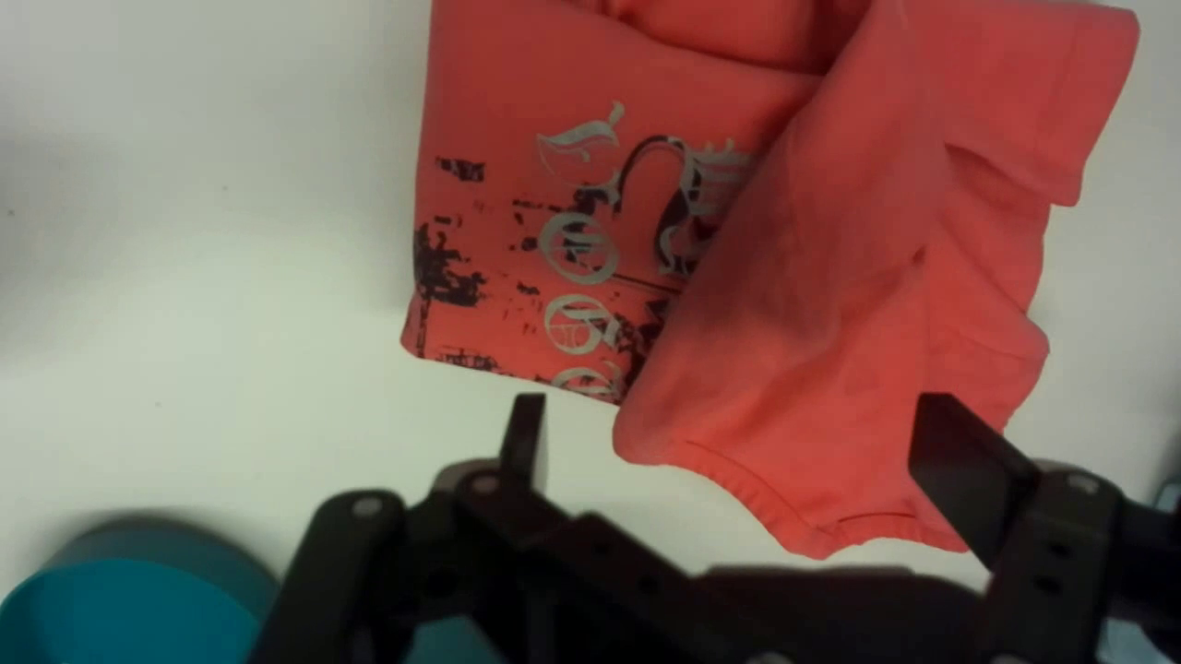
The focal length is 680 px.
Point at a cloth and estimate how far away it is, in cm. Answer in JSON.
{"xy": [842, 141], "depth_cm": 18.9}
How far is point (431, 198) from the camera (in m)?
0.218
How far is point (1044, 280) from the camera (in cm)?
28.3
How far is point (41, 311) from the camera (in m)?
0.252
